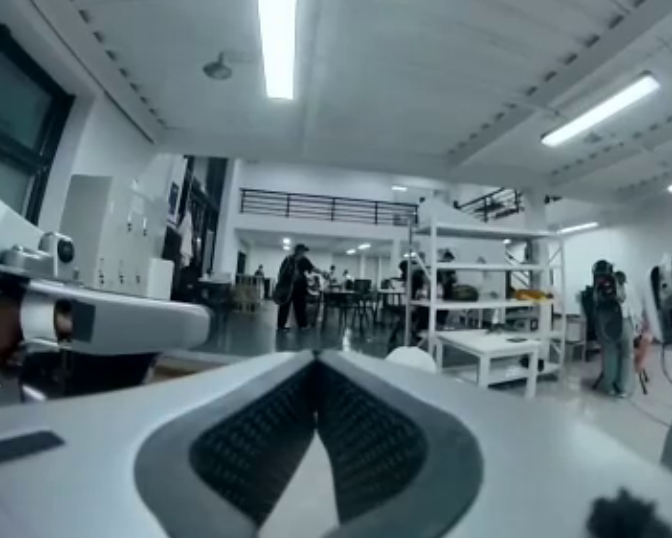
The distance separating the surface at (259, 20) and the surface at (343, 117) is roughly 1.71 m.
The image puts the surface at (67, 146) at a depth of 1.66 m.
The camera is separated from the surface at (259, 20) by 1.03 m.
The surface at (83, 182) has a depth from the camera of 1.69 m.
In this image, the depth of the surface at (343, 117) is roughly 2.64 m.
